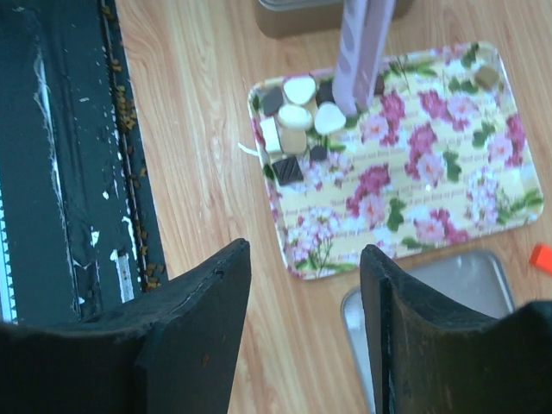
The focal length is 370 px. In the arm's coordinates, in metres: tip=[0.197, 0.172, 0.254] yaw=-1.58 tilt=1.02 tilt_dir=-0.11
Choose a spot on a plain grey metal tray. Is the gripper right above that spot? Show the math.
Plain grey metal tray: at (466, 275)
Going straight down, the gripper lands at: (283, 253)
Error right in the image ~ 0.199 m
Error up in the image ~ -0.026 m
Image right, in the arm's axes = (cos(yaw), sin(yaw)) = (cos(-1.58), sin(-1.58)) = (-0.009, -1.000)
Image up, in the arm's axes = (-sin(yaw), cos(yaw)) = (1.000, -0.009)
Move = error right * image right + error up * image up = 0.199 * (-0.009, -1.000) + (-0.026) * (1.000, -0.009) = (-0.028, -0.199) m
New position = tip + move = (0.197, 0.172) + (-0.028, -0.199) = (0.169, -0.027) m
Distance to move = sqrt((-0.028)**2 + (-0.199)**2) = 0.201 m
Lined up (within 0.02 m)? 0.201 >= 0.02, so no
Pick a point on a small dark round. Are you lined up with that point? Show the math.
Small dark round: at (318, 153)
Going straight down, the gripper lands at: (283, 253)
Error right in the image ~ 0.037 m
Error up in the image ~ 0.105 m
Image right, in the arm's axes = (cos(yaw), sin(yaw)) = (cos(-1.58), sin(-1.58)) = (-0.009, -1.000)
Image up, in the arm's axes = (-sin(yaw), cos(yaw)) = (1.000, -0.009)
Move = error right * image right + error up * image up = 0.037 * (-0.009, -1.000) + 0.105 * (1.000, -0.009) = (0.105, -0.038) m
New position = tip + move = (0.197, 0.172) + (0.105, -0.038) = (0.302, 0.134) m
Distance to move = sqrt(0.105**2 + (-0.038)**2) = 0.112 m
Lined up (within 0.02 m)? 0.112 >= 0.02, so no
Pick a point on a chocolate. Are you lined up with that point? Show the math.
Chocolate: at (288, 172)
Going straight down, the gripper lands at: (283, 253)
Error right in the image ~ 0.005 m
Error up in the image ~ 0.083 m
Image right, in the arm's axes = (cos(yaw), sin(yaw)) = (cos(-1.58), sin(-1.58)) = (-0.009, -1.000)
Image up, in the arm's axes = (-sin(yaw), cos(yaw)) = (1.000, -0.009)
Move = error right * image right + error up * image up = 0.005 * (-0.009, -1.000) + 0.083 * (1.000, -0.009) = (0.083, -0.006) m
New position = tip + move = (0.197, 0.172) + (0.083, -0.006) = (0.280, 0.166) m
Distance to move = sqrt(0.083**2 + (-0.006)**2) = 0.083 m
Lined up (within 0.02 m)? 0.083 >= 0.02, so no
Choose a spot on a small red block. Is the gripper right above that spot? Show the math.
Small red block: at (549, 260)
Going straight down, the gripper lands at: (283, 253)
Error right in the image ~ 0.293 m
Error up in the image ~ -0.011 m
Image right, in the arm's axes = (cos(yaw), sin(yaw)) = (cos(-1.58), sin(-1.58)) = (-0.009, -1.000)
Image up, in the arm's axes = (-sin(yaw), cos(yaw)) = (1.000, -0.009)
Move = error right * image right + error up * image up = 0.293 * (-0.009, -1.000) + (-0.011) * (1.000, -0.009) = (-0.014, -0.293) m
New position = tip + move = (0.197, 0.172) + (-0.014, -0.293) = (0.183, -0.121) m
Distance to move = sqrt((-0.014)**2 + (-0.293)**2) = 0.293 m
Lined up (within 0.02 m)? 0.293 >= 0.02, so no
